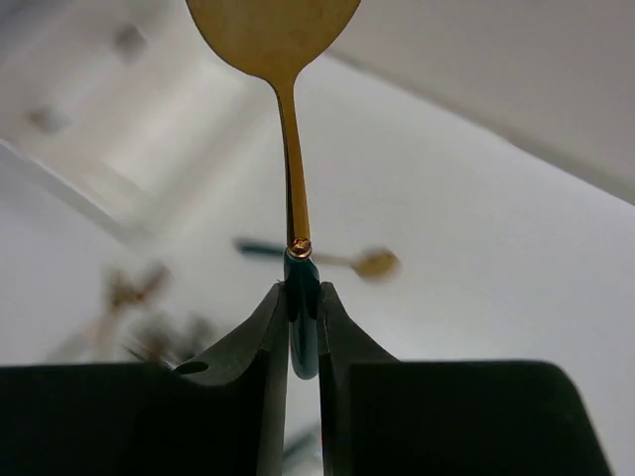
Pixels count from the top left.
Tell me how far it is between pixel (226,222) and pixel (488,244). (Unit: cm) Digits only.
32.0

Report the depth value at pixel (362,120). (Unit: cm) Digits only.
54.5

Let me know the depth of pixel (292,270). (Unit: cm) Digits only.
13.0

What's the depth to pixel (488,244), in cm? Digits only.
46.3

Estimate the distance between the camera and pixel (226,222). (Unit: cm) Digits only.
49.5

how far away is pixel (292,270) from pixel (592,267)
(Unit: cm) Digits only.
45.2

How far is pixel (589,49) located from pixel (362,120), in cm? Digits only.
26.7

